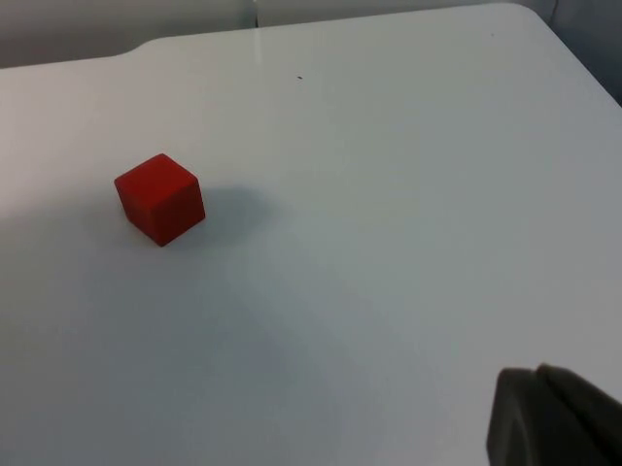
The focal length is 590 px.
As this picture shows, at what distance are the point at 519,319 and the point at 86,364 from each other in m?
0.325

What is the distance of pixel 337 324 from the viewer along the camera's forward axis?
0.455 m

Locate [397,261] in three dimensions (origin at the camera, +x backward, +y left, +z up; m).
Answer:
(-0.496, -0.073, -0.010)

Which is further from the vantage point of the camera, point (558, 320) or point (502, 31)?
point (502, 31)

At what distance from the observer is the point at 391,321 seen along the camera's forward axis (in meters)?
0.457

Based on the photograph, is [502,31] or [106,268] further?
[502,31]

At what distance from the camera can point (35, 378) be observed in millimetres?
428

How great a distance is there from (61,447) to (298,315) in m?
0.187

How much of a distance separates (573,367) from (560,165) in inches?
8.85

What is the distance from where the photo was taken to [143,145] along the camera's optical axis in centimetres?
59.8

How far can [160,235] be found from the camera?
0.498 m

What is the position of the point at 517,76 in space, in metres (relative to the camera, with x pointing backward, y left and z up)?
(-0.671, -0.233, 0.196)

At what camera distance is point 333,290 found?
18.77 inches

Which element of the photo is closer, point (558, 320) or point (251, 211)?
point (558, 320)

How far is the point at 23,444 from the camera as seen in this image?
0.396m

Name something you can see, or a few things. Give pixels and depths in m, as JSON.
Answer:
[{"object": "cube", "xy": [160, 199], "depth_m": 0.476}]

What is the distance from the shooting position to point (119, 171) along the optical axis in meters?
0.573

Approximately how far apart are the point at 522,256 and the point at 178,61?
1.468 ft
